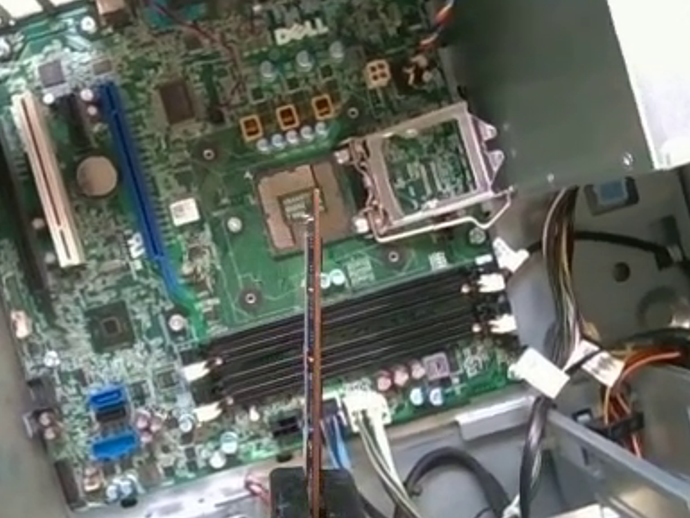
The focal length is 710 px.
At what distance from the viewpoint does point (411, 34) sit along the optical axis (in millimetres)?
362

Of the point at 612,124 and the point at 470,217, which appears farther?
the point at 470,217

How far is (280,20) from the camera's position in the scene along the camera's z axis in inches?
13.94

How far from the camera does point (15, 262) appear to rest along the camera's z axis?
1.113ft

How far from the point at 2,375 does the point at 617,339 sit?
311 millimetres

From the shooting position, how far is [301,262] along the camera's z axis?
357mm

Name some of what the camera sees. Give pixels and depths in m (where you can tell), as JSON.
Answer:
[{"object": "processor socket", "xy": [300, 203], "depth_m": 0.355}, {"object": "ram", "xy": [314, 339]}]

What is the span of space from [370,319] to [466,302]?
0.05 metres

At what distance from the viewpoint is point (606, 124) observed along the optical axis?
0.25m

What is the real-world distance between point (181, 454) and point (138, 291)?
0.282ft

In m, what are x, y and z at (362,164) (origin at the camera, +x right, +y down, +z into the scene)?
(0.008, -0.047, 0.353)

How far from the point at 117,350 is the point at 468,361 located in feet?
0.58

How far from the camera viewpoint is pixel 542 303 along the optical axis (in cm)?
38.3

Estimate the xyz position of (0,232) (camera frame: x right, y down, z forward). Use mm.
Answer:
(-172, -14, 338)

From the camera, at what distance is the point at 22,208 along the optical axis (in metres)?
0.33

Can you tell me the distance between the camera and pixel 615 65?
23.3cm

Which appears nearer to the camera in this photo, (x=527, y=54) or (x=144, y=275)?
(x=527, y=54)

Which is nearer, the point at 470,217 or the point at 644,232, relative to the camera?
the point at 470,217
